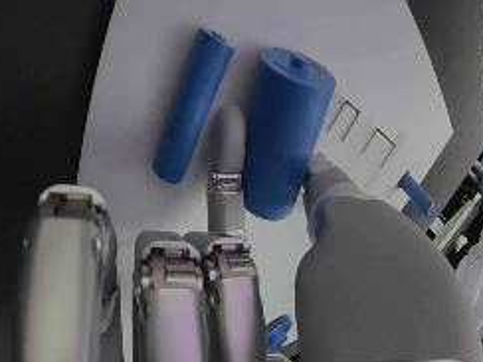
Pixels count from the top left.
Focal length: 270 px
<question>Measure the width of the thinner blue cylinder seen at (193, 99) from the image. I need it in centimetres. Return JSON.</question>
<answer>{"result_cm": 1.5}</answer>
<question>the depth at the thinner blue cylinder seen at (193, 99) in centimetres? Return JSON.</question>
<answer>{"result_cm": 9.1}</answer>
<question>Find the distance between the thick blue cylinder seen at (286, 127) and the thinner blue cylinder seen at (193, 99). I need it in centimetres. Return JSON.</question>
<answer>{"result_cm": 3.6}</answer>
